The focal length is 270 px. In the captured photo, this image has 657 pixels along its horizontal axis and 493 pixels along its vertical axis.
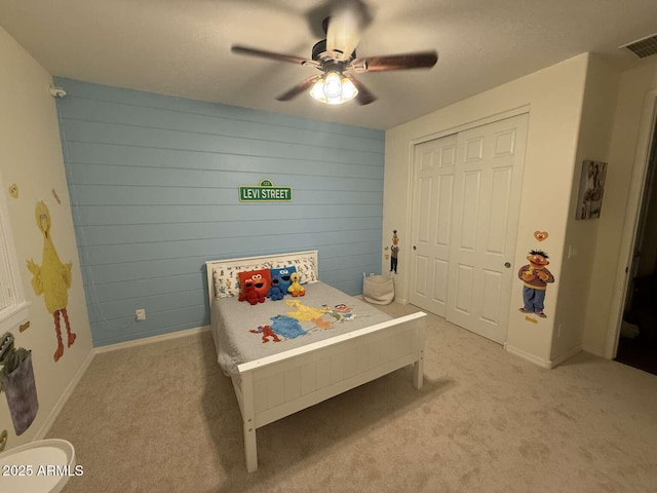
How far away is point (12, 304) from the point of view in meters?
1.64

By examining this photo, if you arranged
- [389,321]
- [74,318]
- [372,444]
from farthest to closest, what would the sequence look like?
[74,318] → [389,321] → [372,444]

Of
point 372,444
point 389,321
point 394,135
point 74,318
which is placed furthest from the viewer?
point 394,135

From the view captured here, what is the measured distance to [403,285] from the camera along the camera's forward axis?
13.3ft

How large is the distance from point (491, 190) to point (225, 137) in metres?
2.98

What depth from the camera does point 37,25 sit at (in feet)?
5.63

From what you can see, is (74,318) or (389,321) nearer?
(389,321)

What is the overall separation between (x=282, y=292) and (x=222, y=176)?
59.1 inches

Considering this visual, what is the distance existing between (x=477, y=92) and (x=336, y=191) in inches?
77.1

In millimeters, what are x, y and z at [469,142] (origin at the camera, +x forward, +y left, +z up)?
(3020, -1580, 1166)

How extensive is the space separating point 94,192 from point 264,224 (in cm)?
167

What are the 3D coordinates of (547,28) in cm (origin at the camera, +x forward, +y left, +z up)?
(179, -145, 145)

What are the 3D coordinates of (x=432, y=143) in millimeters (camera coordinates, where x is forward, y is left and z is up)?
(3480, -1345, 1331)

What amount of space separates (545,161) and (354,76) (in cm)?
185

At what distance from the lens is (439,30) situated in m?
1.79

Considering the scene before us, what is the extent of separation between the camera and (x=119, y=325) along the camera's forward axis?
9.27 feet

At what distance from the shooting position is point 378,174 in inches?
164

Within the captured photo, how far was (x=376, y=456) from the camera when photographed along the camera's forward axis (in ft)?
5.40

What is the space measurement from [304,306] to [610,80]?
3352 mm

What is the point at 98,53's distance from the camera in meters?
2.04

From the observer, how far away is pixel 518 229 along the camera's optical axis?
262cm

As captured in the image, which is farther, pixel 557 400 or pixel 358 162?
pixel 358 162
